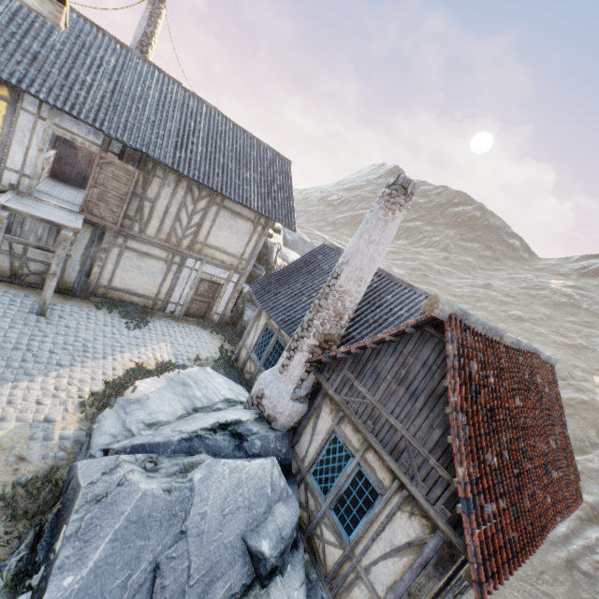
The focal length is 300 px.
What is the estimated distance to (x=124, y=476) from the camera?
15.5 ft

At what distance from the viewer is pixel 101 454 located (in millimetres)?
5719

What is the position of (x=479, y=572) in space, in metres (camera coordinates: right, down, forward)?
(2.33, 3.53, 3.88)

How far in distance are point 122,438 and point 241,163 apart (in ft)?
37.0

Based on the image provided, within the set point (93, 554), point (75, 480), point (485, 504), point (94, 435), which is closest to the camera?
point (93, 554)

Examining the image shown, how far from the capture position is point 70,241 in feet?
29.1

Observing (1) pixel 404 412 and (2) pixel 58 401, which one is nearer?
(1) pixel 404 412

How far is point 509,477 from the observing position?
5.38 m

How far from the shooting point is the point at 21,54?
826cm

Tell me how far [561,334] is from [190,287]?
211ft

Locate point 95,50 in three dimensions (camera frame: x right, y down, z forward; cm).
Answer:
(-686, -840, 1009)

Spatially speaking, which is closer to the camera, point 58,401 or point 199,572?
point 199,572

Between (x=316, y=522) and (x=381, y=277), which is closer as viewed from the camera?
(x=316, y=522)

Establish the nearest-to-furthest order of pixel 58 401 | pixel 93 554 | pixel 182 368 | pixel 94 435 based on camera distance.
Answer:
pixel 93 554, pixel 94 435, pixel 58 401, pixel 182 368

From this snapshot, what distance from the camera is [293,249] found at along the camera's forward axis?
38.4 m

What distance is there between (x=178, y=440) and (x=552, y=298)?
82.8m

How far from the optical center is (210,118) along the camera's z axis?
41.9ft

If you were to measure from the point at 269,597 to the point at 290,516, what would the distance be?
1246mm

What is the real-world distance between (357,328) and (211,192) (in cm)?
793

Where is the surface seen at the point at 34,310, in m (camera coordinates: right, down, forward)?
(-8.34, 0.34, 9.41)

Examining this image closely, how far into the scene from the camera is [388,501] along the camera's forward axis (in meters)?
5.49

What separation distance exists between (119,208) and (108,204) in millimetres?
342

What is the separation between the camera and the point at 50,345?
27.5ft
